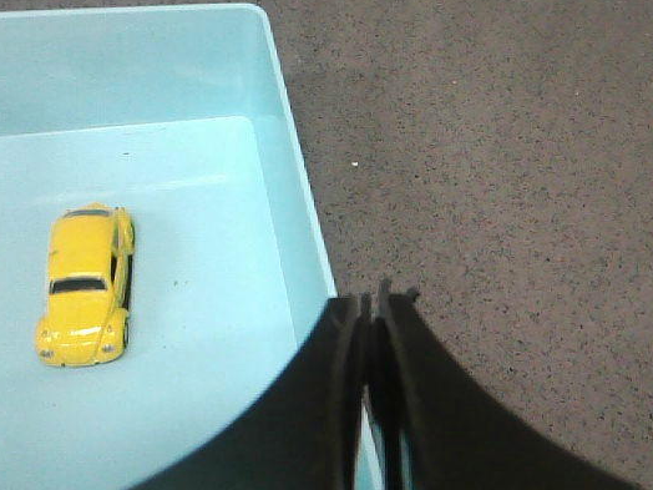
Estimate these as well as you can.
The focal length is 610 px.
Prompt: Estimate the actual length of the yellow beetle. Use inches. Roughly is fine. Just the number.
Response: 4

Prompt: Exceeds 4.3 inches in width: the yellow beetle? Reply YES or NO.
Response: NO

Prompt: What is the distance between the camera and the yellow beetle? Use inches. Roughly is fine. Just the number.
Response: 13

